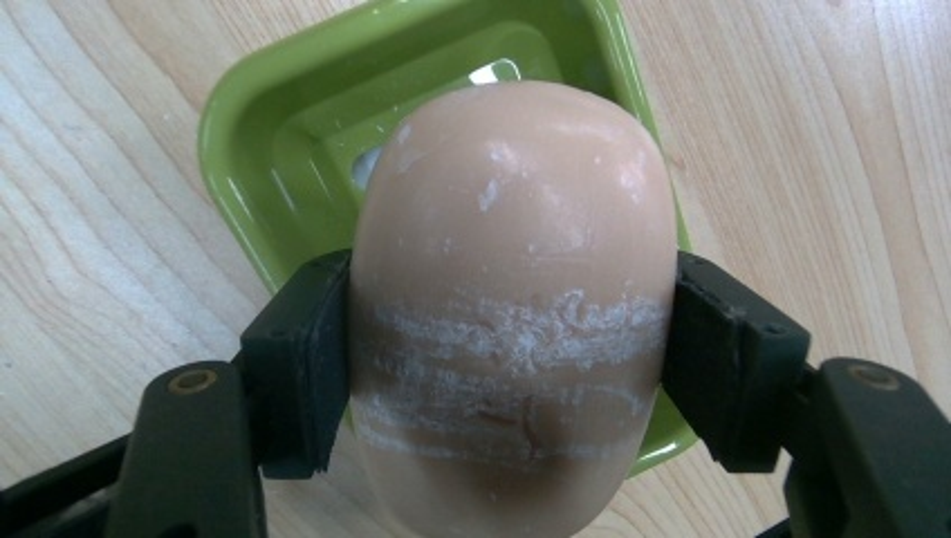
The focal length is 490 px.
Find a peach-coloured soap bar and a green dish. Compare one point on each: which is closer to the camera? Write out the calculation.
Peach-coloured soap bar: at (516, 243), depth ≈ 6.8 cm
Green dish: at (308, 106), depth ≈ 11.4 cm
Depths: 6.8 < 11.4
Answer: peach-coloured soap bar
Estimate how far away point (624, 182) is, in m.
0.070
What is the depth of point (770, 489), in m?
0.178
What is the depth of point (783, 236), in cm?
15.4
